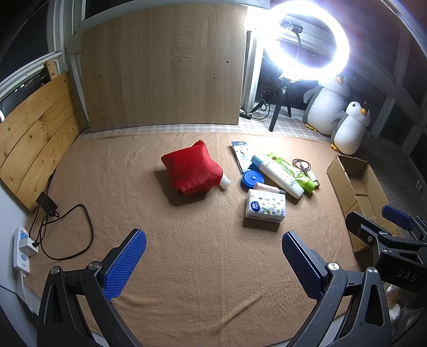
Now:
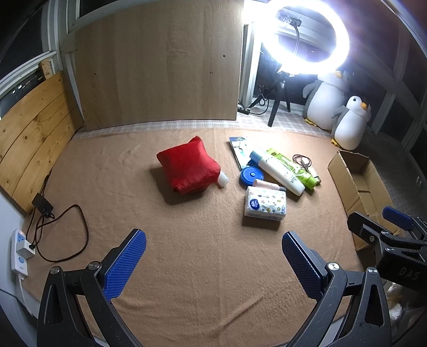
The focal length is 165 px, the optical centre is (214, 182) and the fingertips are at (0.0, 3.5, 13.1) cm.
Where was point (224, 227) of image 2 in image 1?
[226, 228]
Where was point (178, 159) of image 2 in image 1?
[182, 162]
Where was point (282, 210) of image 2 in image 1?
[281, 212]
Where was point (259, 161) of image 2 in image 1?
[259, 165]
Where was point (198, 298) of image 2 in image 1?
[200, 295]
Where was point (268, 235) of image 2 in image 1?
[268, 236]
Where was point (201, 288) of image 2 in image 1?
[204, 286]
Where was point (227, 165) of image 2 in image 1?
[229, 168]
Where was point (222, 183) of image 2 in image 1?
[224, 186]
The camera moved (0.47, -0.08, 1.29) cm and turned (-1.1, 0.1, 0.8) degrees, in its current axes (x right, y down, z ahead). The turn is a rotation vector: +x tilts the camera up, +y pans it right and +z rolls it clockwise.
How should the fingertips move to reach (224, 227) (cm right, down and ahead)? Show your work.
Match in image 1: (226, 228)
Lens distortion: small
Corrected for the turn = (226, 228) rotated by (1.1, -0.1, -0.8) degrees = (226, 224)
Disparity in y = 224 − 227 = -3 px, too small to triangulate
Estimated depth ≈ 28.2 cm
Right of the camera ≈ 1.7 cm
Down from the camera ≈ 8.0 cm
Offset = (right, down, depth) − fingertips = (1.7, 8.0, 28.2) − (0.0, 3.5, 13.1) = (1.7, 4.5, 15.1) cm
Is that point where the fingertips would close? no
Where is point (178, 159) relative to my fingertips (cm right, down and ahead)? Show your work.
Match in image 1: (182, 162)
Lens distortion: small
Corrected for the turn = (182, 162) rotated by (1.1, -0.1, -0.8) degrees = (181, 159)
Disparity in x = 181 − 178 = 3 px, too small to triangulate
Estimated depth ≈ 32.1 cm
Right of the camera = (x − centre x) × depth ÷ focal length = (178 − 214) × 32.1 ÷ 165 = -7.0 cm
Down from the camera = (y − centre y) × depth ÷ focal length = (159 − 182) × 32.1 ÷ 165 = -4.5 cm
Offset = (right, down, depth) − fingertips = (-7.0, -4.5, 32.1) − (0.0, 3.5, 13.1) = (-7.0, -8.0, 19.0) cm
Is that point where the fingertips would close? no
